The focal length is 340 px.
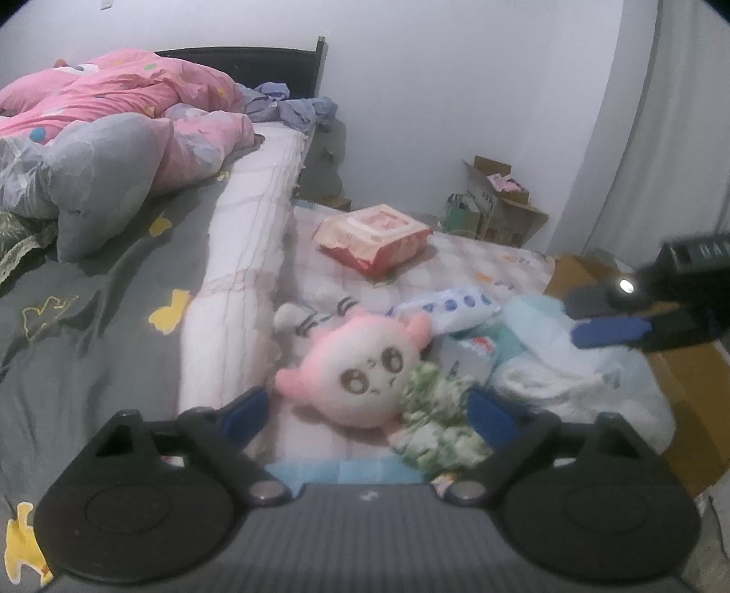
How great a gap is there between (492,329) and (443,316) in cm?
6.9

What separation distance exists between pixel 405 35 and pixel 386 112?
19.02 inches

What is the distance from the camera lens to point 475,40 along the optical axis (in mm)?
1388

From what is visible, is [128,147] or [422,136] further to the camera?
[422,136]

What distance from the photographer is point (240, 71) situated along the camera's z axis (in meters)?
1.367

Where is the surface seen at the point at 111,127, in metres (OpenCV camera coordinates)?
(-0.329, -0.232, 0.287)

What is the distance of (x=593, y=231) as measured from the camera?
1557mm

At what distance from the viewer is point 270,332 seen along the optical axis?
0.282 meters

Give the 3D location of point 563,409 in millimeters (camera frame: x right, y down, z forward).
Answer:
(158, 82, 238)

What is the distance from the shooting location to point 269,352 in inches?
10.68

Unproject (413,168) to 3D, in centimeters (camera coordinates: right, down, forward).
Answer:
(25.4, -84.3, 187.0)

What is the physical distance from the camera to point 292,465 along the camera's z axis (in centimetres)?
21.7

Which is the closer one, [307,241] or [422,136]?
[307,241]

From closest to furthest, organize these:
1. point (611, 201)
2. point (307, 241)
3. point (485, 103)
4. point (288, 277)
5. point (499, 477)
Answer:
point (499, 477)
point (288, 277)
point (307, 241)
point (611, 201)
point (485, 103)

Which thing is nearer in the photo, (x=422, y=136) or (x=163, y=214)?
(x=163, y=214)

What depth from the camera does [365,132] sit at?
1718mm

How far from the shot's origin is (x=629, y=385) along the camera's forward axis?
0.226 m

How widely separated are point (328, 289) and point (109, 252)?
301 mm

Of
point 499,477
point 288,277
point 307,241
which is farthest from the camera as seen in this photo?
point 307,241

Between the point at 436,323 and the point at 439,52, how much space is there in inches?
73.28

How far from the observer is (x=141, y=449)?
6.4cm

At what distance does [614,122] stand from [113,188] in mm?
1930

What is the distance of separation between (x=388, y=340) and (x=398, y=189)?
1.861 m
